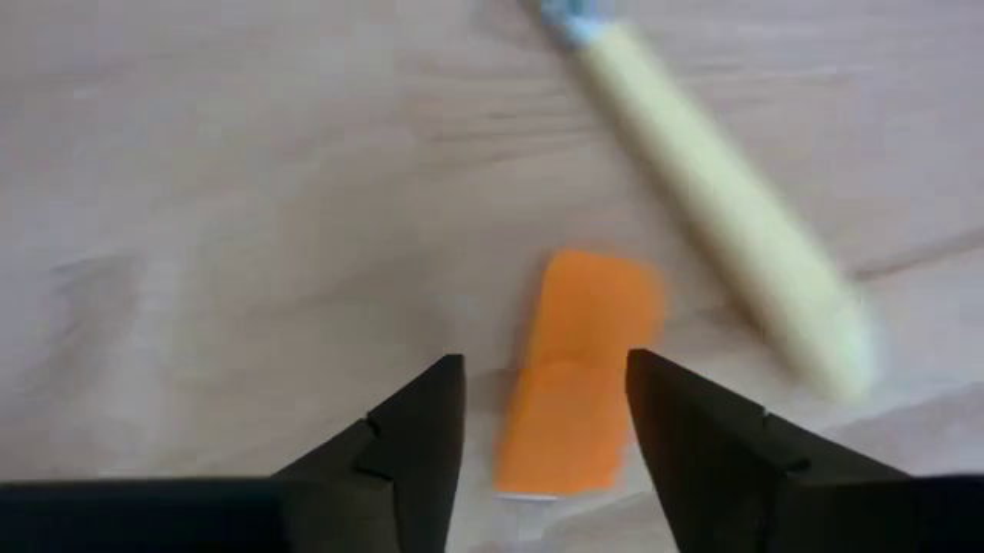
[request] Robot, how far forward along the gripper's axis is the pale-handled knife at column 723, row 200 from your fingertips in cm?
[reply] 1.2
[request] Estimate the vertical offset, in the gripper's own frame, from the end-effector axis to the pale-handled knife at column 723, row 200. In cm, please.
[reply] up: 3.5
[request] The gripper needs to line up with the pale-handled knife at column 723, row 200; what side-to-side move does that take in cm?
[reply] right: 4.0
